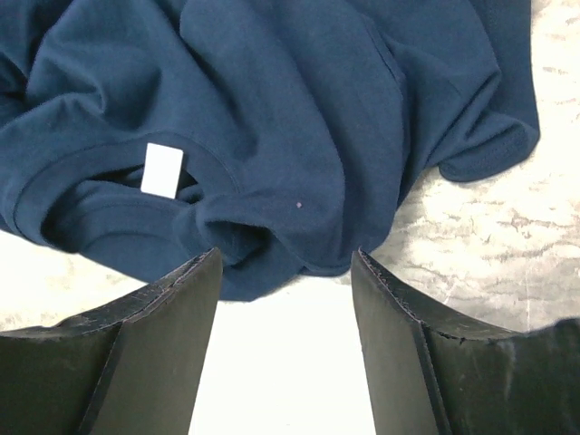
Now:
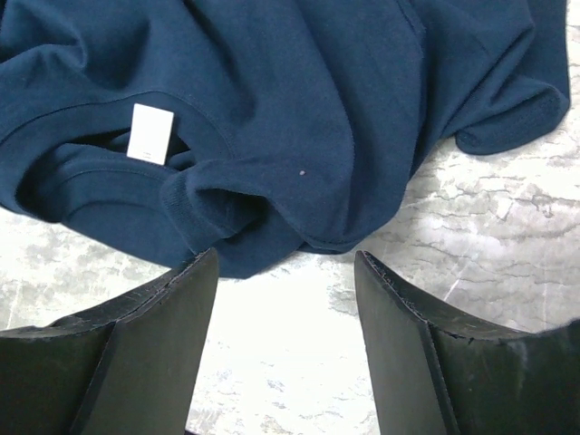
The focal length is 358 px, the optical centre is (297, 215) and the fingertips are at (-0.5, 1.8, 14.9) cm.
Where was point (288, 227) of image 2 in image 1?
[289, 253]
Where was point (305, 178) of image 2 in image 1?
[302, 209]
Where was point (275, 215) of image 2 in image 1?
[277, 243]
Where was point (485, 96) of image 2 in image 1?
[460, 132]
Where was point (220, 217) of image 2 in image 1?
[227, 246]
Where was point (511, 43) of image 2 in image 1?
[481, 86]
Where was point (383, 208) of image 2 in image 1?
[374, 234]
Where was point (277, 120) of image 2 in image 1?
[277, 156]
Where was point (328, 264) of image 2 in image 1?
[326, 285]
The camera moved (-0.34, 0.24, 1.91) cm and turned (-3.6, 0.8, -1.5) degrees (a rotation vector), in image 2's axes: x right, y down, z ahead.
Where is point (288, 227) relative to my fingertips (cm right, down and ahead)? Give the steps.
In image 1: (289, 253)
Lens distortion: small
Corrected for the turn = (289, 253) rotated by (3.6, -0.8, 1.5) degrees = (283, 230)
Parallax in x = 283 - 288 = -5 px, too small to triangulate
Depth ~ 19.3 cm
Right of the camera = (x - centre x) * depth / focal length = (288 - 297) * 19.3 / 358 = -0.5 cm
Down from the camera = (y - centre y) * depth / focal length = (227 - 215) * 19.3 / 358 = 0.6 cm
From the fingertips = (right, down, depth) - fingertips = (-0.5, 0.6, 19.3) - (-0.5, 1.8, 14.9) = (0.0, -1.2, 4.4) cm
Would the fingertips close on that exact spot? no
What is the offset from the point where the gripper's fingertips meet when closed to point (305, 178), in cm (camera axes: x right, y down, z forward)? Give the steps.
In image 1: (302, 209)
Lens distortion: small
Corrected for the turn = (302, 209) rotated by (3.6, -0.8, 1.5) degrees = (297, 187)
Parallax in y = 187 - 178 = 9 px, too small to triangulate
Depth ~ 15.9 cm
Right of the camera = (x - centre x) * depth / focal length = (305 - 297) * 15.9 / 358 = 0.4 cm
Down from the camera = (y - centre y) * depth / focal length = (178 - 215) * 15.9 / 358 = -1.6 cm
From the fingertips = (right, down, depth) - fingertips = (0.4, -1.6, 15.9) - (-0.5, 1.8, 14.9) = (0.9, -3.4, 1.0) cm
Would the fingertips close on that exact spot? no
